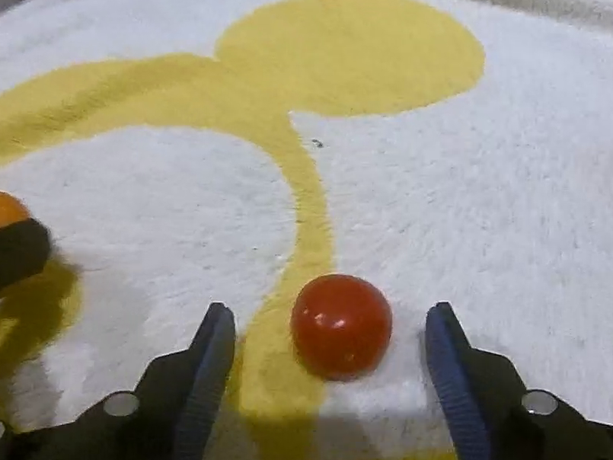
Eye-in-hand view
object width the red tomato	0.027 meters
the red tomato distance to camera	0.115 meters
